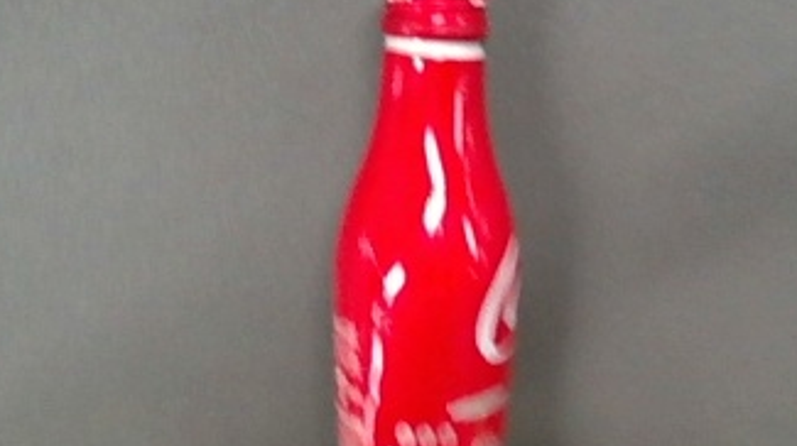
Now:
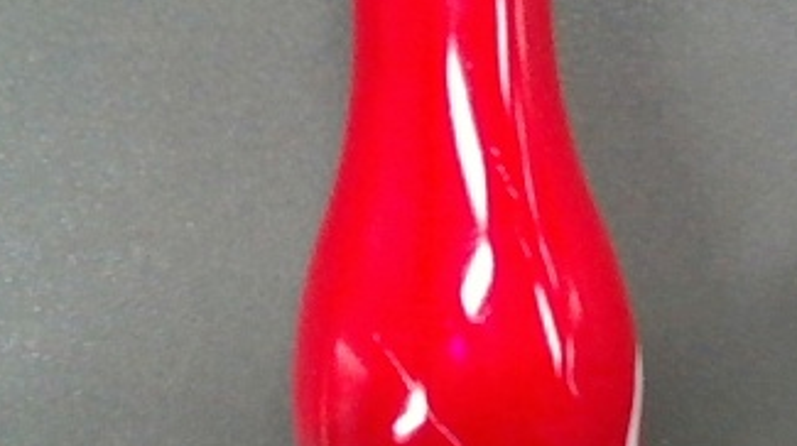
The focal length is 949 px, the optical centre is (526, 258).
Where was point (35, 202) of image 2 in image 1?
[209, 145]
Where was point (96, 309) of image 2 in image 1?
[238, 207]
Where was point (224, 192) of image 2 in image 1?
[314, 147]
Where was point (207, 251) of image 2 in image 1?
[302, 179]
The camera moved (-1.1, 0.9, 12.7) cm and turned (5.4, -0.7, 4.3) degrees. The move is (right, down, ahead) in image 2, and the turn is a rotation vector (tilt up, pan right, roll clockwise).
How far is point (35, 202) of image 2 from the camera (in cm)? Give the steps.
Match in image 1: (209, 145)
Lens distortion: small
With the camera's turn undone = (209, 145) rotated by (-5.4, 0.7, -4.3) degrees = (219, 259)
Shift in x = 219 − 35 = 184 px
Pixels from centre = 219 − 526 = -307 px
Depth = (focal length × move right − pixels from centre × move ahead) / shift = (949 × (-1.1) − (-307) × 12.7) / 184 = (-1043.9 − (-3898.9)) / 184 = 2855 / 184 = 15.5 cm
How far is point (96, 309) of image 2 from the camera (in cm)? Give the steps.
Match in image 1: (238, 207)
Lens distortion: small
With the camera's turn undone = (238, 207) rotated by (-5.4, 0.7, -4.3) degrees = (251, 318)
Shift in x = 251 − 96 = 155 px
Pixels from centre = 251 − 526 = -275 px
Depth = (focal length × move right − pixels from centre × move ahead) / shift = (949 × (-1.1) − (-275) × 12.7) / 155 = (-1043.9 − (-3492.5)) / 155 = 2448.6 / 155 = 15.8 cm
